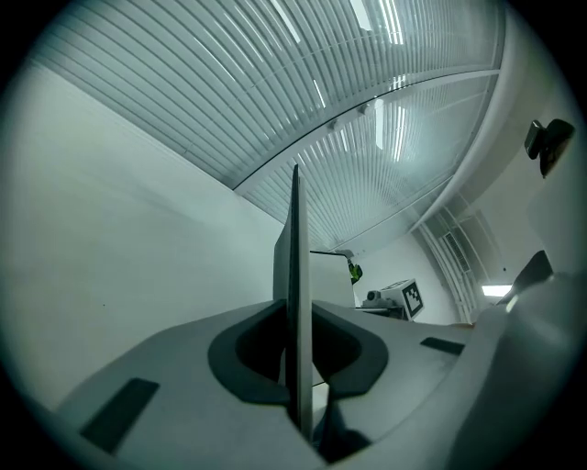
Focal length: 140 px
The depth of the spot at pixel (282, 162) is 351 millimeters.
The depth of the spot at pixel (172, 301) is 122 millimeters.
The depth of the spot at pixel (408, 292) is 188 millimeters.
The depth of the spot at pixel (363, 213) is 945 millimeters.
